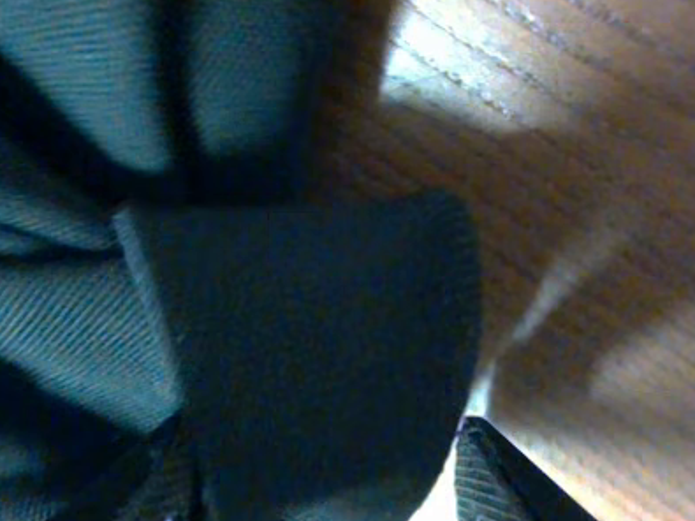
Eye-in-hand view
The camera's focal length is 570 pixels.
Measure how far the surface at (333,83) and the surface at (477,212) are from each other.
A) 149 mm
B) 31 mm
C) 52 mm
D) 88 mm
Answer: B
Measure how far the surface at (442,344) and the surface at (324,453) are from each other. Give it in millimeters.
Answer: 25 mm
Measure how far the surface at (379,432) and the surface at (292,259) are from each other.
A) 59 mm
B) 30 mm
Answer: B
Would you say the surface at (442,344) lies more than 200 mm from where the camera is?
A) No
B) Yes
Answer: A
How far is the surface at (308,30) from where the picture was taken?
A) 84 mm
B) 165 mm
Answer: A
